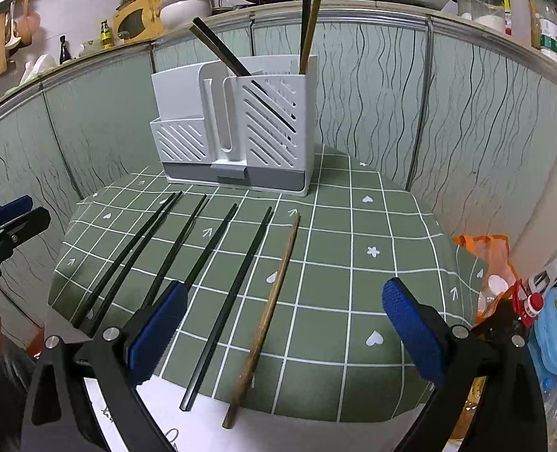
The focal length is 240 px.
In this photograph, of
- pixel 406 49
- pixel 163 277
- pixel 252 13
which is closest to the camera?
pixel 163 277

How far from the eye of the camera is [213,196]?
1.123 ft

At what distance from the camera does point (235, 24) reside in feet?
1.61

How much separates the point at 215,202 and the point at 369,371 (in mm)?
277

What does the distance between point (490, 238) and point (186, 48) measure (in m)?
1.06

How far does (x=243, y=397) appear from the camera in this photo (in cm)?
15.3

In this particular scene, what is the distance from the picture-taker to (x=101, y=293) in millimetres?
221

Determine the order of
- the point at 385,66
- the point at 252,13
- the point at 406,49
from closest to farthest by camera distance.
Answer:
the point at 406,49 < the point at 385,66 < the point at 252,13

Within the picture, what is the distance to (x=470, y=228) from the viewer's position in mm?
548

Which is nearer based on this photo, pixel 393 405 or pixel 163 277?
pixel 393 405

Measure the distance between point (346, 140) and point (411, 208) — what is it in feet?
1.19

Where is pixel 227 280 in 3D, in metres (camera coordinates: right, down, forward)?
(-0.050, 0.054, 0.234)

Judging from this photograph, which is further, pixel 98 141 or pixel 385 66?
pixel 98 141

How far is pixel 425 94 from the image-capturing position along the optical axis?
0.41 m

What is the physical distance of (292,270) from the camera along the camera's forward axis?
24.0 cm

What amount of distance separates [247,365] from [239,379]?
0.046ft

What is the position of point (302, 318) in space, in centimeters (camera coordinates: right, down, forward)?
(2.0, 8.1, 20.1)

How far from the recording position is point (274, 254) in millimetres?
256

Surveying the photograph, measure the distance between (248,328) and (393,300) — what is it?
0.14 metres

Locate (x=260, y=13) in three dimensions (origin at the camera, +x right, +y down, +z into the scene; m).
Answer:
(-0.052, -0.555, 0.455)

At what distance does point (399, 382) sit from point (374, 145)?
56.0 cm

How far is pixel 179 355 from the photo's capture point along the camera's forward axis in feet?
0.58

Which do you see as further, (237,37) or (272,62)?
(237,37)
